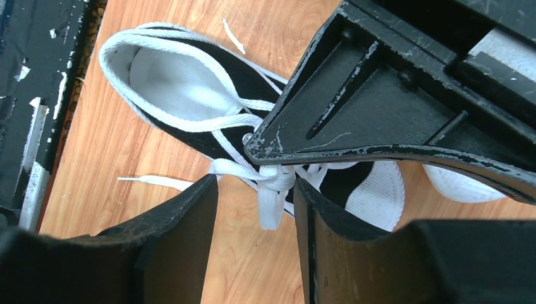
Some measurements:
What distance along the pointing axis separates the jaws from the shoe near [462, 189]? 1.2 in
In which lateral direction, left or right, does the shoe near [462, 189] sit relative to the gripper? Right
